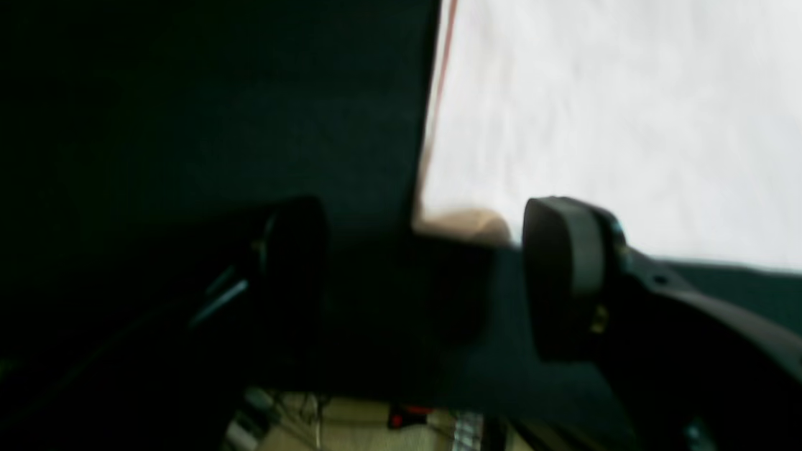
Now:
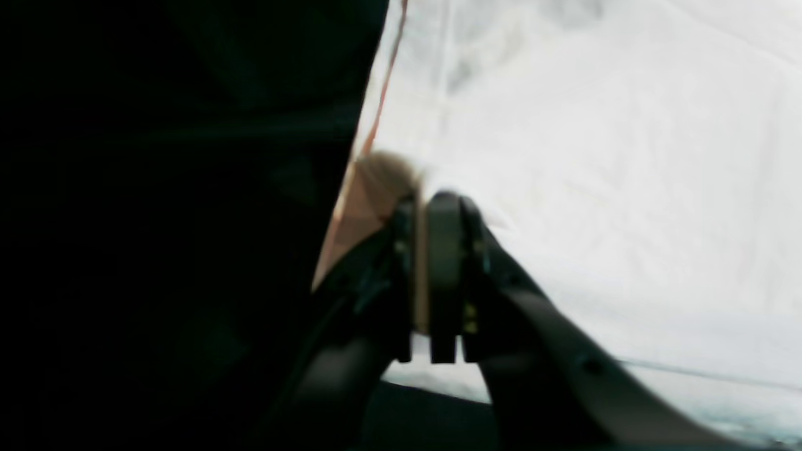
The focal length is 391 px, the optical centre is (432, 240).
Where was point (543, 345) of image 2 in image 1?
on the gripper
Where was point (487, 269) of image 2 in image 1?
on the gripper
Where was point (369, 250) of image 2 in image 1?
on the gripper
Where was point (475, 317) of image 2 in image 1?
on the gripper
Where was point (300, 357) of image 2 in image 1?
on the gripper
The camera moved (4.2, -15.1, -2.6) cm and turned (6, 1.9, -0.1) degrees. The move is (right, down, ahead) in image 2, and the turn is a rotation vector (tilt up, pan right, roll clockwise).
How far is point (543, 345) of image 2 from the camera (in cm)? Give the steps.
Same point in image 1: it moves with the camera, so can't triangulate
Depth ≈ 6.8 cm
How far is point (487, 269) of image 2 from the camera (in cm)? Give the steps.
Same point in image 1: it moves with the camera, so can't triangulate
Depth ≈ 8.9 cm
